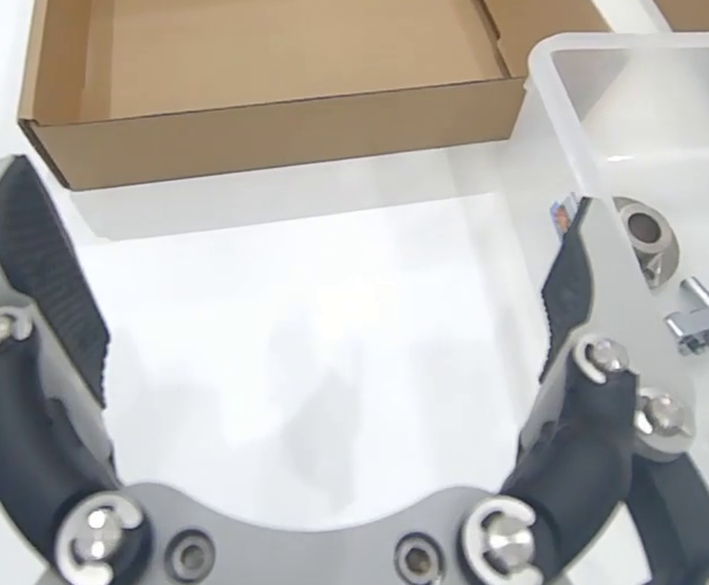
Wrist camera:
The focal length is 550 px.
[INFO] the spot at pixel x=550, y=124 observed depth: 0.247m
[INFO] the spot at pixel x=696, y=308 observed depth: 0.323m
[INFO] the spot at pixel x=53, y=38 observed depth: 0.270m
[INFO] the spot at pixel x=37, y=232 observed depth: 0.098m
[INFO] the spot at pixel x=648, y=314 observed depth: 0.104m
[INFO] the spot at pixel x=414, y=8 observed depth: 0.383m
